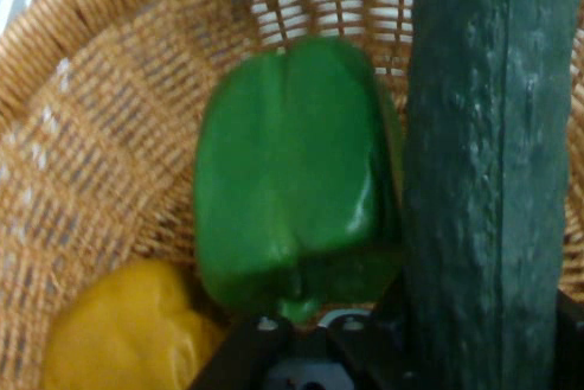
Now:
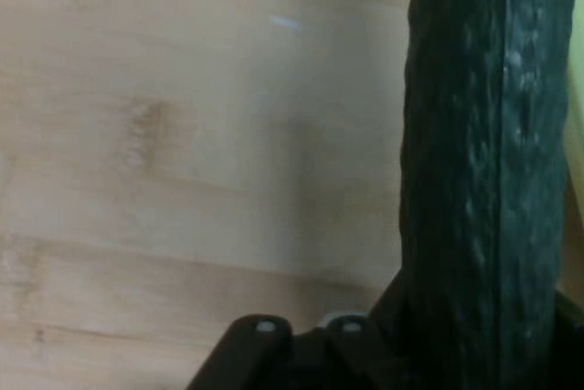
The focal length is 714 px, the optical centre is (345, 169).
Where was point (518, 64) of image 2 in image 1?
moved
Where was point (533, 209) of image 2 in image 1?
moved
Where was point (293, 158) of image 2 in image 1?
out of view
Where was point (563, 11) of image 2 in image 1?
moved
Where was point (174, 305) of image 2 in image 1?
out of view
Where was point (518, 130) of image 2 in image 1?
moved
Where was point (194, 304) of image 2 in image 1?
out of view
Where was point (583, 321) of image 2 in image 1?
on the gripper
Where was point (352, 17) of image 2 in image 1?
out of view
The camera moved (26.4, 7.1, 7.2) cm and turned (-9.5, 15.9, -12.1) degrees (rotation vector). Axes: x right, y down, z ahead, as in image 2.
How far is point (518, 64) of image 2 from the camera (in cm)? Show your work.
Match in image 1: it moved, so can't triangulate
Depth ≈ 12.8 cm
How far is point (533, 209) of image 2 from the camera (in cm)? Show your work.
Match in image 1: it moved, so can't triangulate
Depth ≈ 13.2 cm
